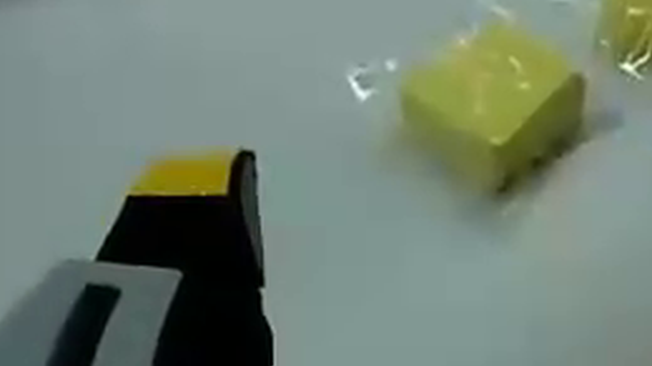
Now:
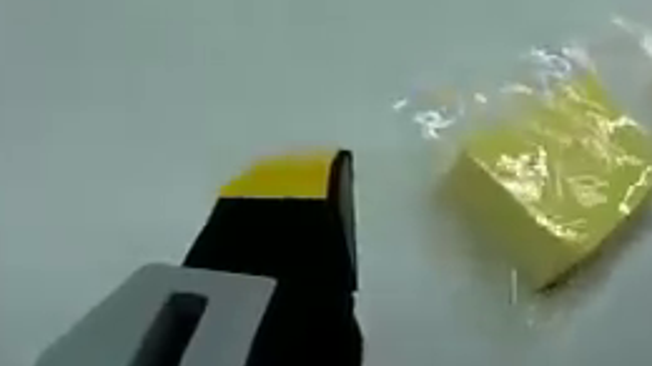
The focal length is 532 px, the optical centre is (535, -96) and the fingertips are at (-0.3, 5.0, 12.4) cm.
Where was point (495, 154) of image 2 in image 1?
[430, 90]
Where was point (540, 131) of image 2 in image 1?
[468, 65]
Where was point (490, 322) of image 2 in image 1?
[456, 224]
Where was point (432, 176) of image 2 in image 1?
[391, 129]
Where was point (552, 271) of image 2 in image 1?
[502, 175]
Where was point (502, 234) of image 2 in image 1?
[451, 153]
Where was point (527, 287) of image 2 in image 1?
[484, 191]
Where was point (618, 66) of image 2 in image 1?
[541, 14]
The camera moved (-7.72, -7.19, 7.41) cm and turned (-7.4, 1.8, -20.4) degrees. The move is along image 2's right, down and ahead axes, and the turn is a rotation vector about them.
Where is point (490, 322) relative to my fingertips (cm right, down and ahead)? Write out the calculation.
Same point in image 1: (456, 224)
Lens distortion: too large to triangulate
Depth by eye ≈ 17.3 cm
Right of the camera ≈ -1.9 cm
Down from the camera ≈ 17.7 cm
Offset = (right, down, depth) - fingertips = (-1.9, 17.7, 17.3) - (-0.3, 5.0, 12.4) = (-1.6, 12.7, 4.9) cm
Between the fingers? no
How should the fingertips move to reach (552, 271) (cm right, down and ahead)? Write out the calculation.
Same point in image 1: (502, 175)
Lens distortion: too large to triangulate
Depth by eye ≈ 18.4 cm
Right of the camera ≈ 0.7 cm
Down from the camera ≈ 15.4 cm
Offset = (right, down, depth) - fingertips = (0.7, 15.4, 18.4) - (-0.3, 5.0, 12.4) = (1.0, 10.4, 6.0) cm
Between the fingers? no
